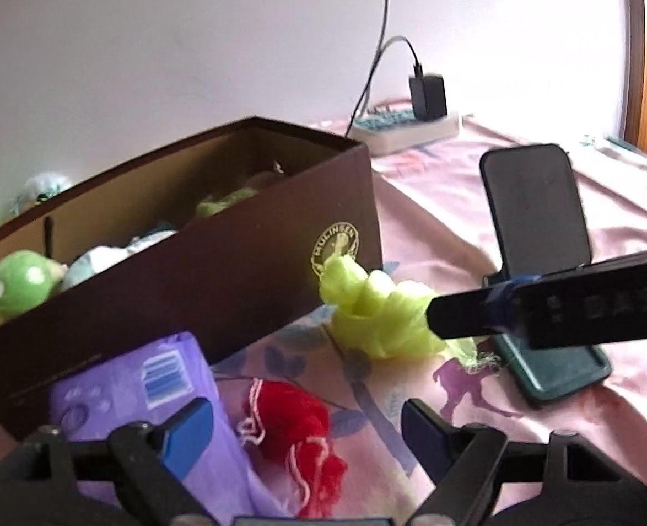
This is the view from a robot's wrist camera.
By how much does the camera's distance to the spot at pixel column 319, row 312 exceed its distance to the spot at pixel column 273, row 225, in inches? 2.3 inches
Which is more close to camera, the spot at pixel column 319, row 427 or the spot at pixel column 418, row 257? The spot at pixel column 319, row 427
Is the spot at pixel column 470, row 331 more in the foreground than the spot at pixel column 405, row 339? Yes
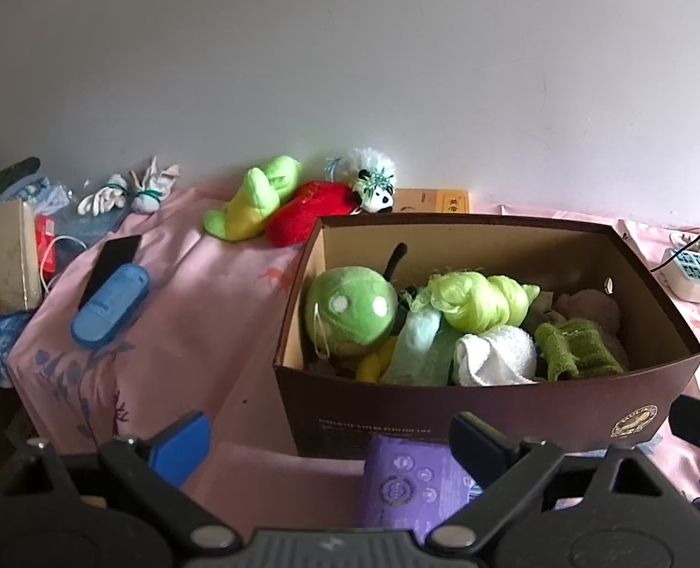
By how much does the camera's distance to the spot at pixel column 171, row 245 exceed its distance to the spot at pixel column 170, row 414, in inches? 9.9 inches
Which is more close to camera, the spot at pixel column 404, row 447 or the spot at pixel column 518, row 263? The spot at pixel column 404, row 447
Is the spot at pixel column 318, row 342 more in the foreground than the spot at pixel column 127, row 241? Yes
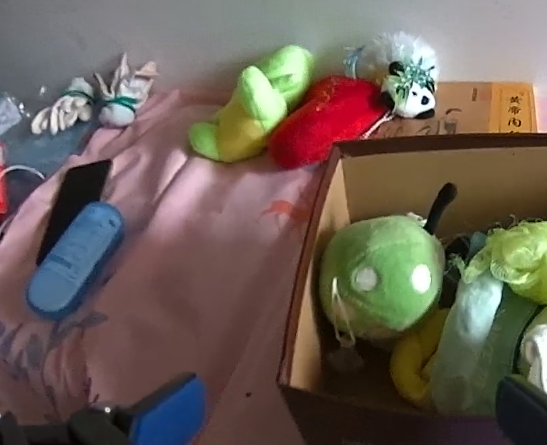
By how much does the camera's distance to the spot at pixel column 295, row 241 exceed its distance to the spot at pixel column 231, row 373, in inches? 4.1 inches
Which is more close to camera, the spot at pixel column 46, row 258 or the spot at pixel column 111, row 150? The spot at pixel column 46, row 258
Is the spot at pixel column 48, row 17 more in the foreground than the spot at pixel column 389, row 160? No
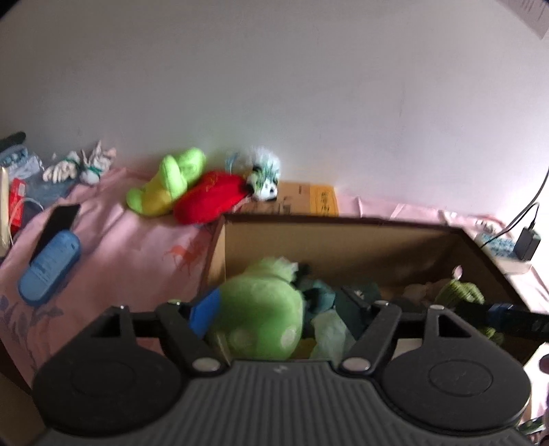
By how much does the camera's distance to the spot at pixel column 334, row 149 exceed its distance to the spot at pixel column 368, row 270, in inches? 8.0 inches
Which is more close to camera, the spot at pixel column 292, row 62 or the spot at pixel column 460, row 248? The spot at pixel column 460, row 248
